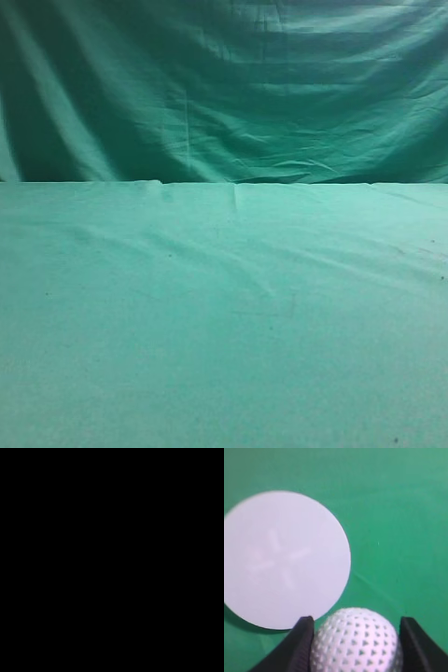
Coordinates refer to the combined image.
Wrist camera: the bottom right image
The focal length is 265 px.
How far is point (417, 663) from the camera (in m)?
0.088
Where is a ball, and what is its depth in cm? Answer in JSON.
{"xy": [356, 656], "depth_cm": 9.5}
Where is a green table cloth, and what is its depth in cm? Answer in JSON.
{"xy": [440, 545], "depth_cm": 24.4}
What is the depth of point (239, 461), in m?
0.269
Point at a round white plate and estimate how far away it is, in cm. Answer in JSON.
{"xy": [279, 559], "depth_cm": 25.3}
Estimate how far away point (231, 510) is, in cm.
26.9
